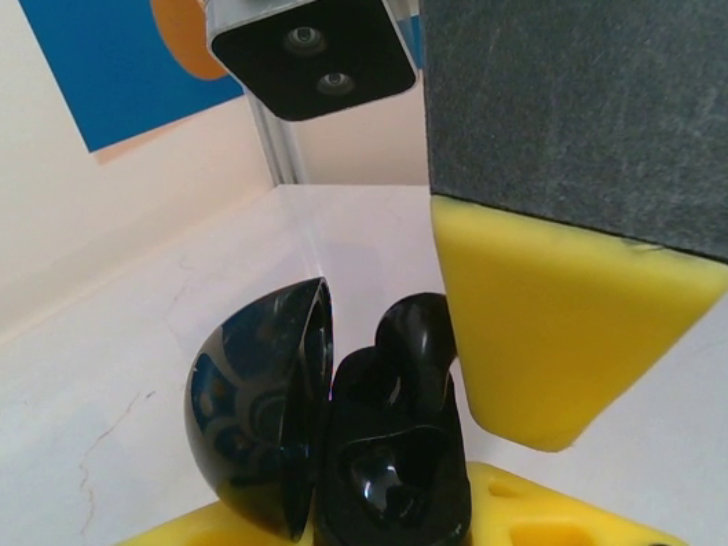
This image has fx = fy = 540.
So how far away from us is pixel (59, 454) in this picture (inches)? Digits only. 14.1
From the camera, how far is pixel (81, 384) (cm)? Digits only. 43.1
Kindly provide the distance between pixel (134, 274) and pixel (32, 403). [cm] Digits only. 21.8
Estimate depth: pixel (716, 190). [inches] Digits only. 2.2
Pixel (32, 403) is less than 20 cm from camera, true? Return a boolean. False
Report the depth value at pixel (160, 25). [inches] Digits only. 26.5
